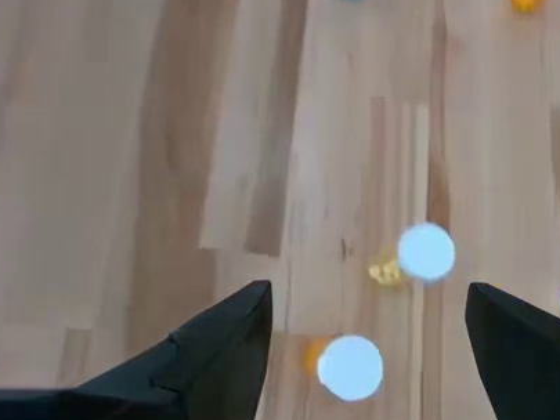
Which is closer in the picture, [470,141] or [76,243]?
[76,243]

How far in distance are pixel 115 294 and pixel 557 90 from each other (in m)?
0.32

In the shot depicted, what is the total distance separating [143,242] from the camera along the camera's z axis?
0.24 m

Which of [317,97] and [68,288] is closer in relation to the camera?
[68,288]

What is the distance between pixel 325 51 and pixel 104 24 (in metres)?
0.13

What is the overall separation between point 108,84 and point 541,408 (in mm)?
256

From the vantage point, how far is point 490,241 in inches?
10.47

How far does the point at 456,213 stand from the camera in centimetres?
26.8

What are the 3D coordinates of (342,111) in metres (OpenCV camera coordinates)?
(0.039, -0.061, 0.275)

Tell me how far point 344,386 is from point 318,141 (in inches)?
5.68

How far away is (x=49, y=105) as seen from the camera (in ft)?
0.83

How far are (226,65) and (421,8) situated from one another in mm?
143

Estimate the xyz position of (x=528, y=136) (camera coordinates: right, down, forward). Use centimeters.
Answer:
(17.1, -5.1, 28.9)

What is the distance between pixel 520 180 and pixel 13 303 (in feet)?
0.97

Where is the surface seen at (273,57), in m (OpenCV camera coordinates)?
(-0.003, -0.093, 0.279)

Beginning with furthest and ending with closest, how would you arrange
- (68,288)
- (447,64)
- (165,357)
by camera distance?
(447,64)
(68,288)
(165,357)

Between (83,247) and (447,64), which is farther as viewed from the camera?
(447,64)

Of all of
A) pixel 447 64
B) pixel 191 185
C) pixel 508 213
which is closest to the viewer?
pixel 191 185

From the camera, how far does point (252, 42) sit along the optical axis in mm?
280

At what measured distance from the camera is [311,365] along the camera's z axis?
235 mm

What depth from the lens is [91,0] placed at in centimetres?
27.3

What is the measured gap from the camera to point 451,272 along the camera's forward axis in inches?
10.14

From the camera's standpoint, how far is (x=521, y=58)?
305mm
